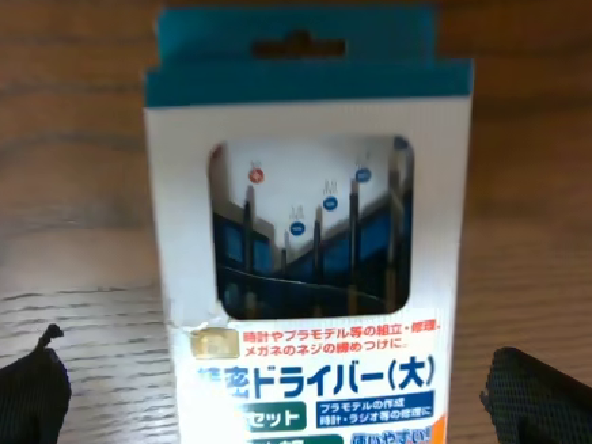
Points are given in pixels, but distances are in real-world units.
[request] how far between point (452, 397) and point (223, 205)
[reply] around 0.100 m
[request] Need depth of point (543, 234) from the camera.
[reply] around 0.139 m
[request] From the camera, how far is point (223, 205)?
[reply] around 0.118 m
